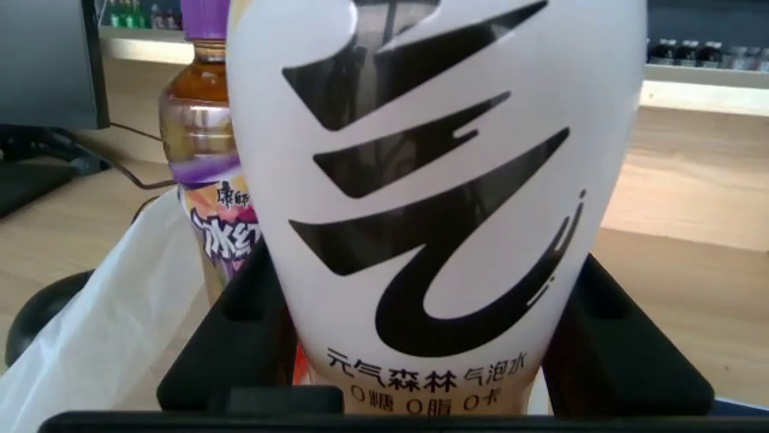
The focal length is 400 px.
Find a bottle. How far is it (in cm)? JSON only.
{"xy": [430, 185], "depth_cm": 5.5}
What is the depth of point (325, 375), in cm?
8.5
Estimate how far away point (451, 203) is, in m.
0.057
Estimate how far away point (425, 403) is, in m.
0.079
